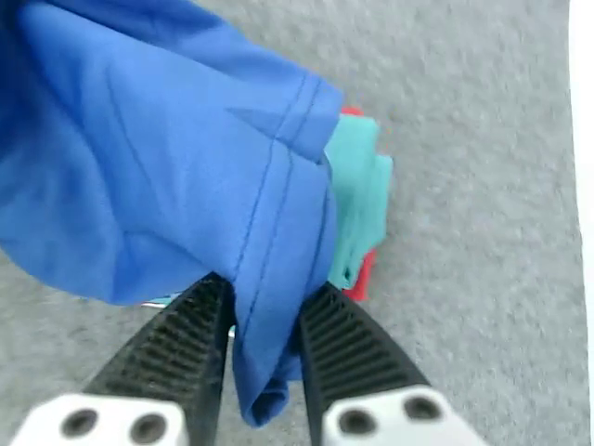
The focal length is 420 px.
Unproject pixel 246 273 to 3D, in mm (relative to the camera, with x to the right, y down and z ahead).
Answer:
(-13, 16, 122)

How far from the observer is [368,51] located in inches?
14.20

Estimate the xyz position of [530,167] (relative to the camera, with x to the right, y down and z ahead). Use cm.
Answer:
(22.8, -4.7, 40.4)

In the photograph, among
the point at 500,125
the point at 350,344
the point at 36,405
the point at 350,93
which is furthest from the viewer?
the point at 500,125

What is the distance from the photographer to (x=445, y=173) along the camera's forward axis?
37.5 cm

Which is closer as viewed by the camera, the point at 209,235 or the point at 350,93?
the point at 209,235

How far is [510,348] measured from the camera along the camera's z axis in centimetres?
37.5

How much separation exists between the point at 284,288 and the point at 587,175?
421 mm

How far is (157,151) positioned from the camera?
0.449 feet

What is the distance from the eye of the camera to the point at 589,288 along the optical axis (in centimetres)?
40.6

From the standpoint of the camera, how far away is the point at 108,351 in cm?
27.1

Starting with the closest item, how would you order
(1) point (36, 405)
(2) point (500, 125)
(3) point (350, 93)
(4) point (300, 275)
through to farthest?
1. (4) point (300, 275)
2. (1) point (36, 405)
3. (3) point (350, 93)
4. (2) point (500, 125)

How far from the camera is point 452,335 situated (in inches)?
14.12

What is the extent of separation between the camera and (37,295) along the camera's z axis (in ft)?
0.863

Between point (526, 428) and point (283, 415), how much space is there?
228 mm

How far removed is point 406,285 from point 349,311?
25.8 cm

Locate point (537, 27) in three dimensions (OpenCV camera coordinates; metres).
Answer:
(0.247, -0.190, 0.423)

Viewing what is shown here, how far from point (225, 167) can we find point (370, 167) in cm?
15.3

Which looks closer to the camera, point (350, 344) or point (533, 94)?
point (350, 344)

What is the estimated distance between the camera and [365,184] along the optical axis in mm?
259

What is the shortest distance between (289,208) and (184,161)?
0.037 metres

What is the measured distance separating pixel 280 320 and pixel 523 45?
1.393 feet
